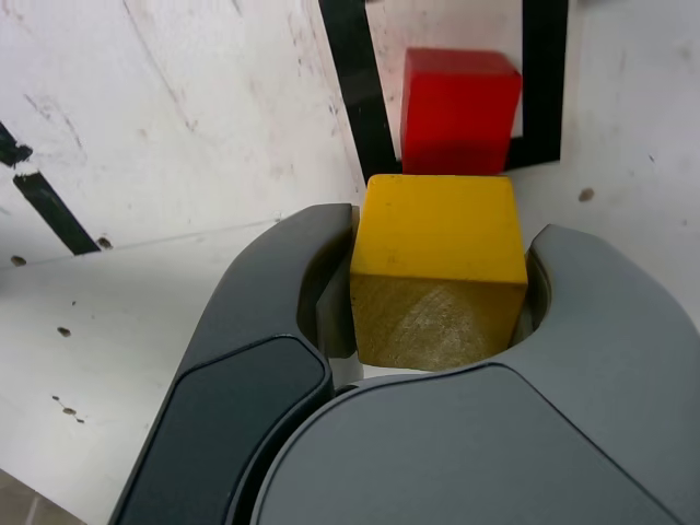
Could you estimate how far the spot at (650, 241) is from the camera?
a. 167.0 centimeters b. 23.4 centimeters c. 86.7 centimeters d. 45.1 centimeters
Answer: b
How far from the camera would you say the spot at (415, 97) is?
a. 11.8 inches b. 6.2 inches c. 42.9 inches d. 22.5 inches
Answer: b
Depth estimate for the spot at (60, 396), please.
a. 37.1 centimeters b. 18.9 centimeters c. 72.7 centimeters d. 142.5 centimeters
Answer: a
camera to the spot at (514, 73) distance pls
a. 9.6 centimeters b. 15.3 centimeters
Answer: b
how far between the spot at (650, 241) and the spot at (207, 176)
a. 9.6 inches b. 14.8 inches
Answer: a
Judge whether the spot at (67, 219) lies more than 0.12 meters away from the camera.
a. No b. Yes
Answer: b
